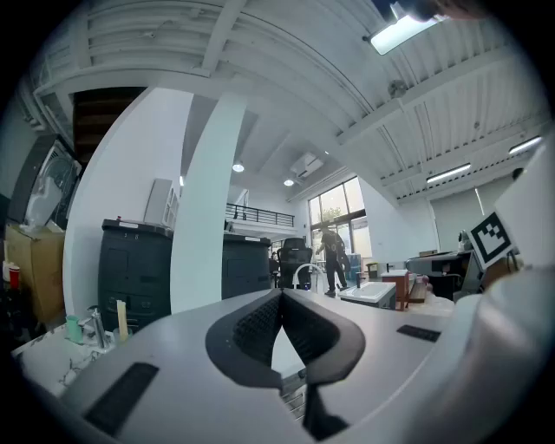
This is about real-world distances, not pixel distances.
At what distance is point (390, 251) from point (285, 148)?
5.694m

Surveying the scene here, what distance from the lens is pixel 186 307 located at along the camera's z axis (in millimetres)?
408

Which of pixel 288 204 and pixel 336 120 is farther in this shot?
pixel 288 204

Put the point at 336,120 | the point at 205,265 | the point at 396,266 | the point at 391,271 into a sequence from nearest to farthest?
the point at 205,265 < the point at 336,120 < the point at 391,271 < the point at 396,266

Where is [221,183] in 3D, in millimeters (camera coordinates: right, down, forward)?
(-283, -202, 608)

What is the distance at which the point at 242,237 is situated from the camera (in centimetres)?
86.7

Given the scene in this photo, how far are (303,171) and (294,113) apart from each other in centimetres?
471.9

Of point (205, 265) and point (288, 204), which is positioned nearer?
point (205, 265)

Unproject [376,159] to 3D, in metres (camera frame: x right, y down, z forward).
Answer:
(1.935, -1.259, 2.074)

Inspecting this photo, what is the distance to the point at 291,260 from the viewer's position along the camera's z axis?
183.6 centimetres

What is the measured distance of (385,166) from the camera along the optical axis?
2.224m

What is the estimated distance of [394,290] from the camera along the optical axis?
1.160 meters

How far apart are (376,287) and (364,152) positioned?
7.174ft

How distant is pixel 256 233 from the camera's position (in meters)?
6.779

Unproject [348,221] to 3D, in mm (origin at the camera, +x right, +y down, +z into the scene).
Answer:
(3019, -99, 5284)

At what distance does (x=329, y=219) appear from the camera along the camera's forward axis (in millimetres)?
6076

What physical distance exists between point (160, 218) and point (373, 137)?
10.886ft

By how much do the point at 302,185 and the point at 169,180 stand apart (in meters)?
6.171

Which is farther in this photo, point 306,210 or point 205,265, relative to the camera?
point 306,210

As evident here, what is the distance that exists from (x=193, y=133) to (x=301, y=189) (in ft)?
18.332

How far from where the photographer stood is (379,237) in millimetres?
4064

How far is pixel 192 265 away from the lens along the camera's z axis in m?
0.463

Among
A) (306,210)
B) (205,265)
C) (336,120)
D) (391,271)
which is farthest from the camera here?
(306,210)
